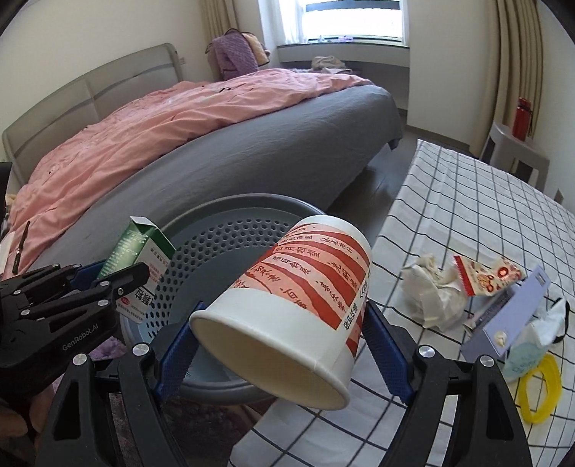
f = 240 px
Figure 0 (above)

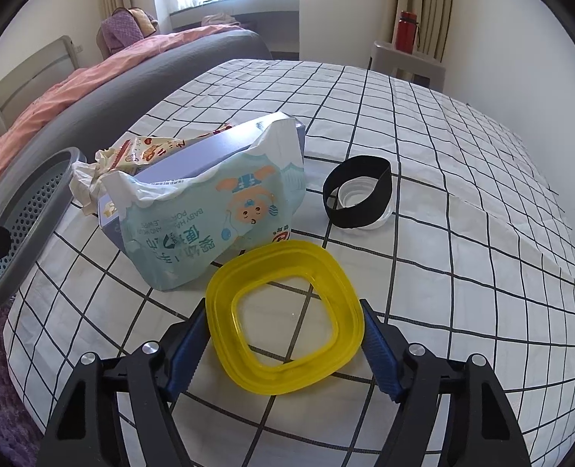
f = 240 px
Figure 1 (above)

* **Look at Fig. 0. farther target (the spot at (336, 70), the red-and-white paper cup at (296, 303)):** The spot at (336, 70).
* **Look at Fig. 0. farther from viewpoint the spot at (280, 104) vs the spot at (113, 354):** The spot at (280, 104).
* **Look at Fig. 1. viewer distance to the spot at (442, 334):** 4.3 inches.
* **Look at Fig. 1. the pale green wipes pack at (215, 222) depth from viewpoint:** 4.2 inches.
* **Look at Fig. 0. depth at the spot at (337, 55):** 68.5 inches.
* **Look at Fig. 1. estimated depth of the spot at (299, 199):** 5.0 inches.
